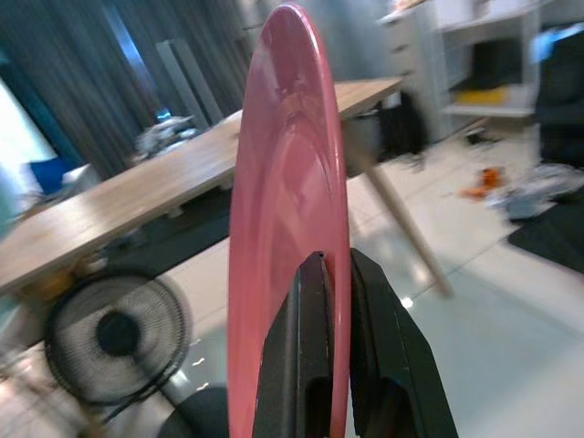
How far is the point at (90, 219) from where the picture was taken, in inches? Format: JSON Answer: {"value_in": 32.2}
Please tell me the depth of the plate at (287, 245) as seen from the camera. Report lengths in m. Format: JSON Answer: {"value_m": 0.160}
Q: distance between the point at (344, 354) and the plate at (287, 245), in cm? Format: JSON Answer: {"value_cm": 9.5}
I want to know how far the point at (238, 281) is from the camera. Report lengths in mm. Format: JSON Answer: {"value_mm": 210}
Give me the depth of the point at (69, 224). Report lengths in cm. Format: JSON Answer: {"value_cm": 85.8}
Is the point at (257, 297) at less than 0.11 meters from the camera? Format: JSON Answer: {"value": false}
